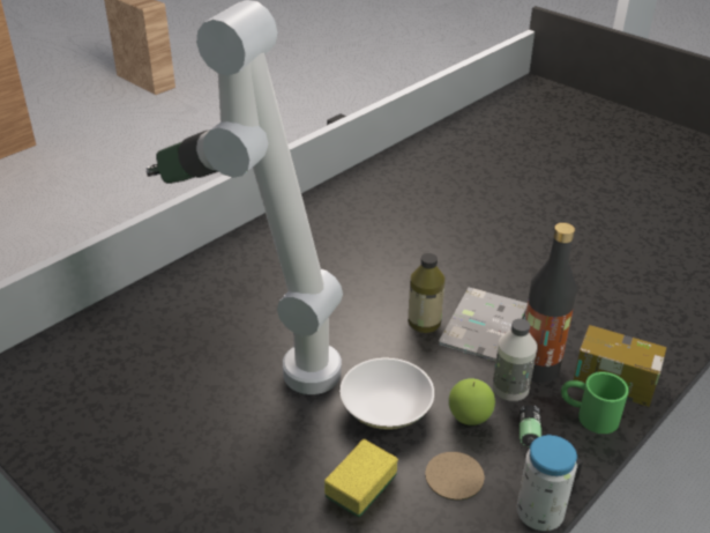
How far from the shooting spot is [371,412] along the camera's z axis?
4.592 feet

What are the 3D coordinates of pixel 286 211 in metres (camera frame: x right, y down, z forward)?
(-0.102, -0.083, 1.257)

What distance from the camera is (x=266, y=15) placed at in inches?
45.19

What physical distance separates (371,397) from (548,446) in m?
0.355

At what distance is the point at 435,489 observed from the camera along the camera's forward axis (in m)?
1.274

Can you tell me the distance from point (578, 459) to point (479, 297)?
1.441 feet

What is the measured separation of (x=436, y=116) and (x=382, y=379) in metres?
1.009

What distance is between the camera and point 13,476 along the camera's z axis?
129.3 centimetres

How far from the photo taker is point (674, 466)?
212.5 centimetres

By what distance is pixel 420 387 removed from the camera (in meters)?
1.423

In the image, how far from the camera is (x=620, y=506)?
6.643 feet

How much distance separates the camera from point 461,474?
4.254ft

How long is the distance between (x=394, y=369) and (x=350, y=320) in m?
0.177

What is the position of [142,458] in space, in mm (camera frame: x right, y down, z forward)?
(-335, 302, 1323)

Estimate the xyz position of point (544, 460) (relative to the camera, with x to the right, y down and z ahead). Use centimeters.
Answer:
(26.1, 26.7, 115.1)

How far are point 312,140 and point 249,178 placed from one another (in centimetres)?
19.0

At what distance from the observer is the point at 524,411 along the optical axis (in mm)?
1370

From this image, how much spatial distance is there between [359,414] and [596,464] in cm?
38.6
